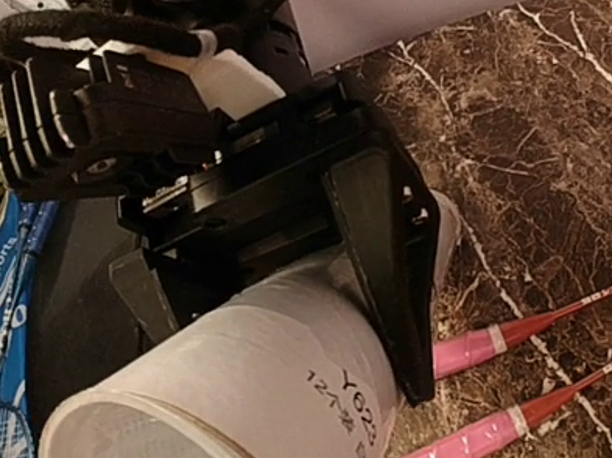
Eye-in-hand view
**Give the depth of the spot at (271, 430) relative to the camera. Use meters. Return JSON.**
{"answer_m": 0.090}

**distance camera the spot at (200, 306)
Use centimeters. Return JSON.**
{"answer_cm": 18.6}

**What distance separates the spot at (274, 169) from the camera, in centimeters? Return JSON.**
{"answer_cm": 16.3}

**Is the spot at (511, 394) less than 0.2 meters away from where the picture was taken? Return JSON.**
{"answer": false}

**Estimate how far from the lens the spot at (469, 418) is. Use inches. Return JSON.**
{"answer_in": 14.5}

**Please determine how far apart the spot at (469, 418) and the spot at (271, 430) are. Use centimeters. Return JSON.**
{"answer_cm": 32.4}

